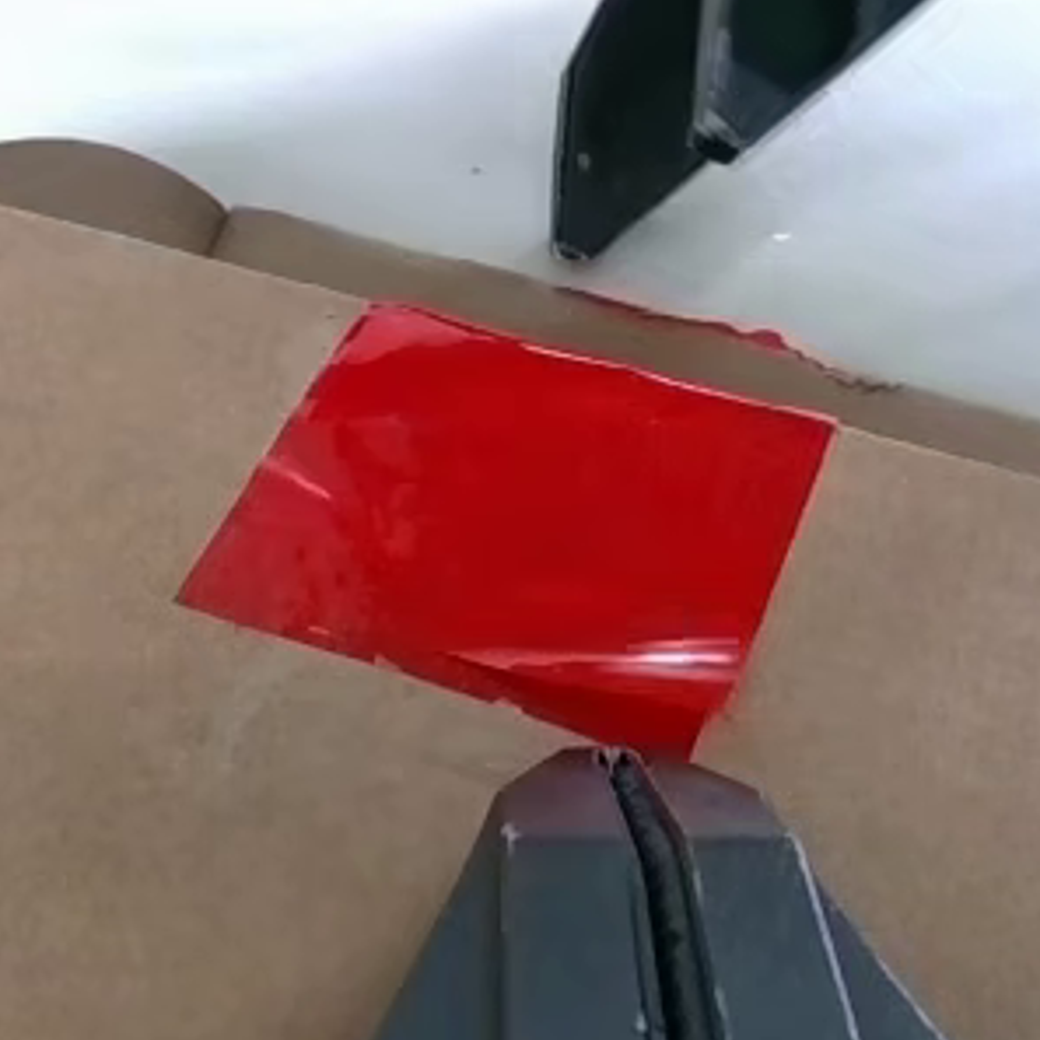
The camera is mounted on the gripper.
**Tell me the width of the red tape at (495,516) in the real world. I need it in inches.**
Approx. 1.8 inches.

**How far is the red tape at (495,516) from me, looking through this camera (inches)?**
Approx. 4.8 inches.

